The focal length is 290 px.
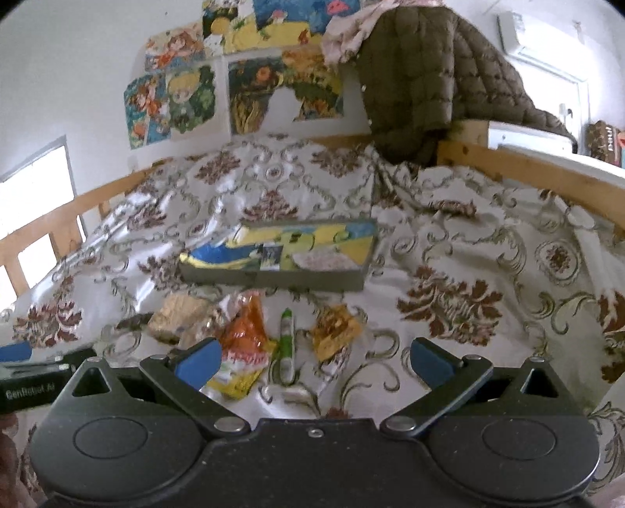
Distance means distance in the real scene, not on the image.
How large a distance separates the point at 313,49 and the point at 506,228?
1.227m

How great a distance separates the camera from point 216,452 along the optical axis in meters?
0.046

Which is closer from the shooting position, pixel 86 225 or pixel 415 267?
pixel 415 267

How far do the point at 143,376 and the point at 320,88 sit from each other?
140.3cm

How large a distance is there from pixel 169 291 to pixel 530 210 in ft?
2.195

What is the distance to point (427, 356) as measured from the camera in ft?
0.354

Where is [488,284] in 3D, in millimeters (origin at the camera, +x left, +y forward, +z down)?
(-258, 385, 22)

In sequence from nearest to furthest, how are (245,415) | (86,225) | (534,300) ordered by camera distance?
1. (245,415)
2. (534,300)
3. (86,225)

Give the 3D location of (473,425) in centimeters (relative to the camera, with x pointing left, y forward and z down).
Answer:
(-3.3, 4.9, 3.3)

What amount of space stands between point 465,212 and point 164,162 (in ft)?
4.163

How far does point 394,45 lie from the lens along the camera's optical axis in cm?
74.8

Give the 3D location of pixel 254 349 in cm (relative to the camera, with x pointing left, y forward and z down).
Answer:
(7.4, 33.4, 9.6)

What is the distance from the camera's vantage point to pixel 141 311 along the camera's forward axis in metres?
0.421

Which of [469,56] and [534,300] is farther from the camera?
[469,56]

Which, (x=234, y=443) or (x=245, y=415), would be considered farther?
(x=245, y=415)

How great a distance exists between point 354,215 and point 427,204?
7.55 inches

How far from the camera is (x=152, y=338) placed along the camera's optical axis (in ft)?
1.193

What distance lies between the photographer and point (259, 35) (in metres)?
1.016

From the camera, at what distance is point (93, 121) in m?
1.083

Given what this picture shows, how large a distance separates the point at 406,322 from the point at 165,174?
3.659 ft

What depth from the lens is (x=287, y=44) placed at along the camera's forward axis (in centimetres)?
105.2

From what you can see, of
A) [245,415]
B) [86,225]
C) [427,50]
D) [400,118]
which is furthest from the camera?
[86,225]

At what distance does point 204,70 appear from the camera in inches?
42.22
